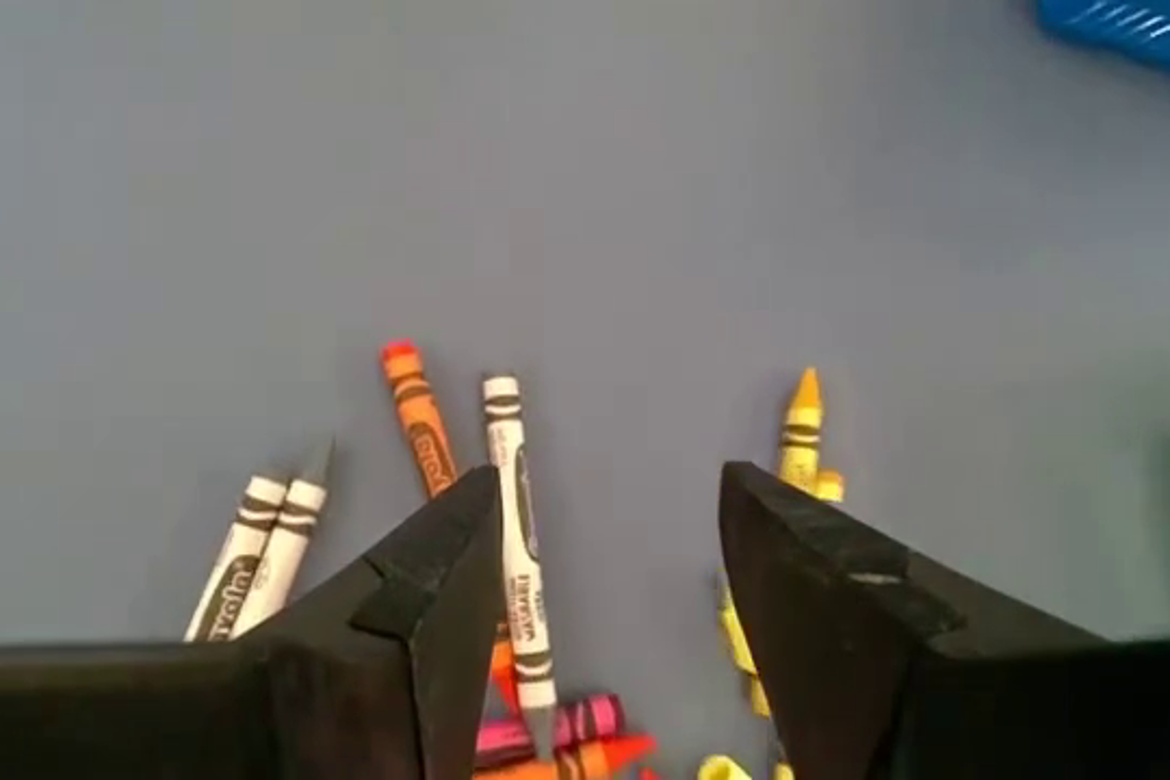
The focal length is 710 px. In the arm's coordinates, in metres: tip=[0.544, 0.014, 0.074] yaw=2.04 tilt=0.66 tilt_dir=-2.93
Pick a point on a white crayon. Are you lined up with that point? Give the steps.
White crayon: pixel (527, 618)
Where the gripper would land if it went straight down: (533, 537)
Gap right in the image ~ -0.001 m
Gap up in the image ~ -0.018 m
Image right, in the arm's axes = (cos(yaw), sin(yaw)) = (cos(2.04), sin(2.04)) = (-0.452, 0.892)
Image up, in the arm's axes = (-sin(yaw), cos(yaw)) = (-0.892, -0.452)
Move = gap right * image right + gap up * image up = -0.001 * (-0.452, 0.892) + (-0.018) * (-0.892, -0.452) = (0.017, 0.007) m
Target = tip + move = (0.544, 0.014) + (0.017, 0.007) = (0.561, 0.021) m
Distance to move = sqrt(0.017**2 + 0.007**2) = 0.018 m
Lined up (within 0.02 m)? 0.018 < 0.02, so yes
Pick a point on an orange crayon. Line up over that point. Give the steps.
Orange crayon: pixel (421, 421)
Where the gripper would land if it went straight down: (533, 537)
Gap right in the image ~ -0.028 m
Gap up in the image ~ 0.028 m
Image right, in the arm's axes = (cos(yaw), sin(yaw)) = (cos(2.04), sin(2.04)) = (-0.452, 0.892)
Image up, in the arm's axes = (-sin(yaw), cos(yaw)) = (-0.892, -0.452)
Move = gap right * image right + gap up * image up = -0.028 * (-0.452, 0.892) + 0.028 * (-0.892, -0.452) = (-0.012, -0.038) m
Target = tip + move = (0.544, 0.014) + (-0.012, -0.038) = (0.532, -0.024) m
Distance to move = sqrt((-0.012)**2 + (-0.038)**2) = 0.040 m
Already lined up (within 0.02 m)? 0.040 >= 0.02, so no
